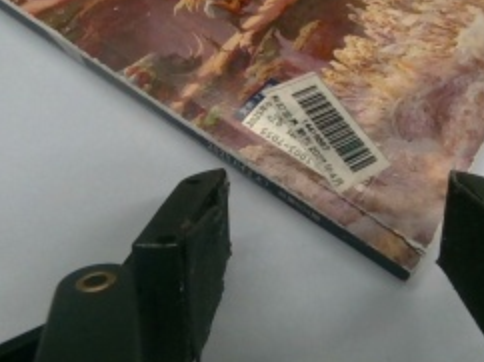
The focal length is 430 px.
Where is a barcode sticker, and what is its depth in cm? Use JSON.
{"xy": [319, 127], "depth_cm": 12.5}
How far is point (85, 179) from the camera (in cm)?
11.6
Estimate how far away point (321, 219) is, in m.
0.115
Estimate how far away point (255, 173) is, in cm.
11.8
